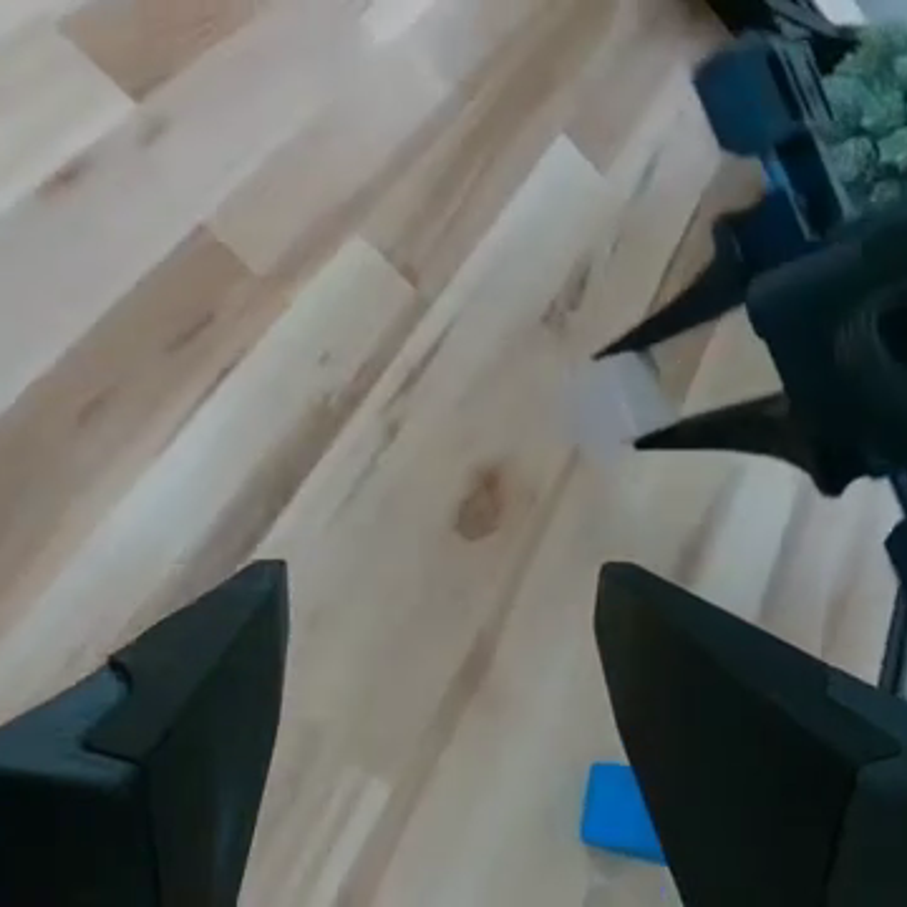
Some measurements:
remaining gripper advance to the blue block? Roughly 14.2 centimeters.
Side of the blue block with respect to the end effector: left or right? Right.
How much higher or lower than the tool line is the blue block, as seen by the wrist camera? Down by 17.4 centimeters.
